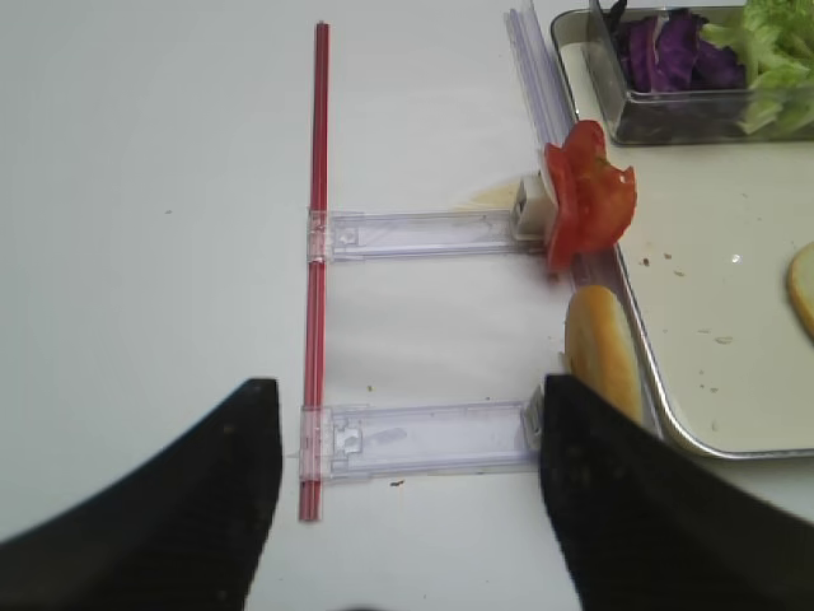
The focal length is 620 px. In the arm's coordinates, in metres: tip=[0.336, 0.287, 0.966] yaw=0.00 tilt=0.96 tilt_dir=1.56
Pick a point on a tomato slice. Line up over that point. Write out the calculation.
Tomato slice: pixel (564, 241)
Going straight down, the gripper lands at: (399, 581)
Error right in the image ≈ 0.094 m
Error up in the image ≈ 0.170 m
Image right, in the arm's axes = (cos(yaw), sin(yaw)) = (cos(0.00), sin(0.00)) = (1.000, 0.000)
Image up, in the arm's axes = (-sin(yaw), cos(yaw)) = (0.000, 1.000)
Move = error right × image right + error up × image up = 0.094 × (1.000, 0.000) + 0.170 × (0.000, 1.000) = (0.094, 0.170) m
New position = tip + move = (0.336, 0.287) + (0.094, 0.170) = (0.430, 0.457) m
Length of the move = √(0.094² + 0.170²) = 0.194 m
Already lined up (within 0.02 m)? 0.194 ≥ 0.02, so no
